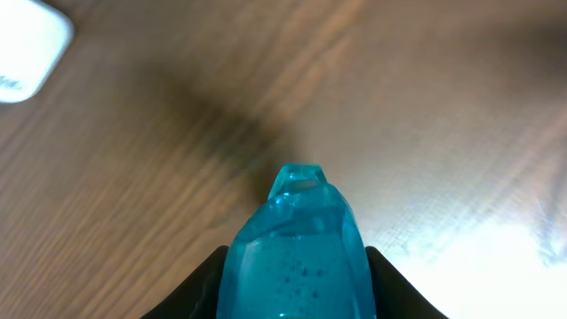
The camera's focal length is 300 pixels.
Input: Which one is closer up, point x=540, y=207 or point x=35, y=309?
Output: point x=540, y=207
Input: How distant is point x=352, y=32 from point x=35, y=309, in cm? Just the number.
Output: 36.2
Input: quick q: point x=450, y=110 under 10 cm from the cam?
Output: No
Input: Where along the depth axis is point x=214, y=21, counting from the camera, in cm? Just the number.
Output: 24.4
Input: From the camera, how far is point x=440, y=8, in cm? Just the number.
Output: 22.3
